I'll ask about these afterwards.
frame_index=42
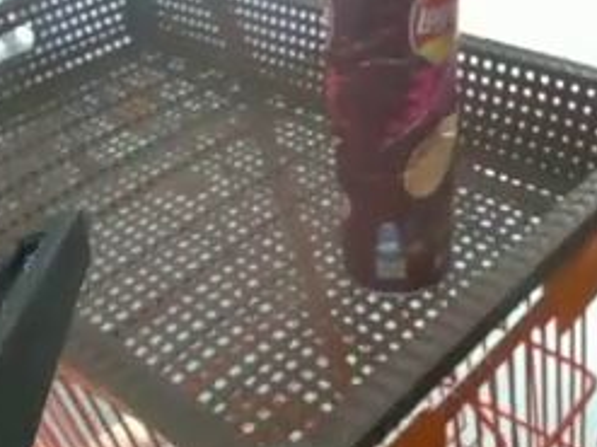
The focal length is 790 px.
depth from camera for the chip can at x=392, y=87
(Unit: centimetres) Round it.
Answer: 38 cm.
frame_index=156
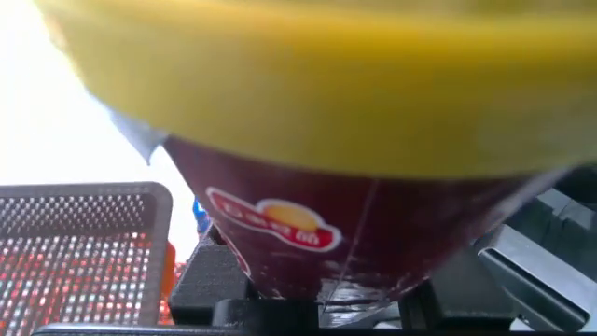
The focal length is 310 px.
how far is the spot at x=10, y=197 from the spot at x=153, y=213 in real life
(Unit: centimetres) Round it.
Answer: 16 cm.
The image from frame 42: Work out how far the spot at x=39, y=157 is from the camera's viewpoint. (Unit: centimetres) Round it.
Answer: 66 cm.
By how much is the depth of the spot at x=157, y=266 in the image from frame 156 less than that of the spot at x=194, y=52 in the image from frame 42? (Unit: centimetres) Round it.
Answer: 44 cm.
